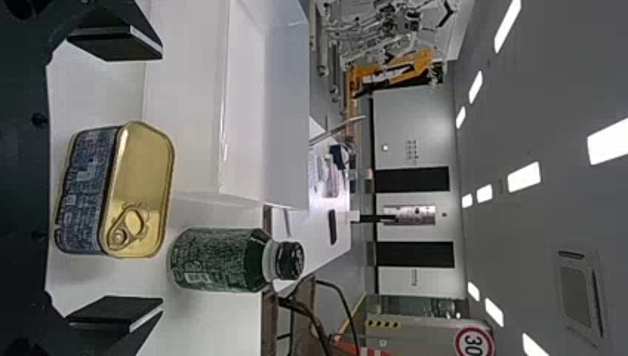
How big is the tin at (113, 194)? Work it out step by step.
Physical span ≈ 9.0 cm
Edges: (107, 254), (122, 126)
Apparent span = √((122 − 107)² + (254 − 126)²) = 129 px
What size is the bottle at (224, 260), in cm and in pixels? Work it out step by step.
Physical span ≈ 13.7 cm
Edges: (169, 260), (302, 260)
Apparent span = 302 − 169 = 133 px
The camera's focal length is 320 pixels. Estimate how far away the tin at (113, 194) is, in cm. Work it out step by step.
Depth = focal length × physical span ÷ apparent span = 320 × 9.0 ÷ 129 = 22.3 cm
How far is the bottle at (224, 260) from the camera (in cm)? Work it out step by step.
Depth = focal length × physical span ÷ apparent span = 320 × 13.7 ÷ 133 = 33.0 cm
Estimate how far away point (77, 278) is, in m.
0.238
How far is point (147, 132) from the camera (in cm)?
25.0
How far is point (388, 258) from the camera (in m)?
7.686
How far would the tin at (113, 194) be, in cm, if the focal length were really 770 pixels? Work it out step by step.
Depth = focal length × physical span ÷ apparent span = 770 × 9.0 ÷ 129 = 53.7 cm
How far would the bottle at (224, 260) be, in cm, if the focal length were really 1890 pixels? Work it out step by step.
Depth = focal length × physical span ÷ apparent span = 1890 × 13.7 ÷ 133 = 194.7 cm
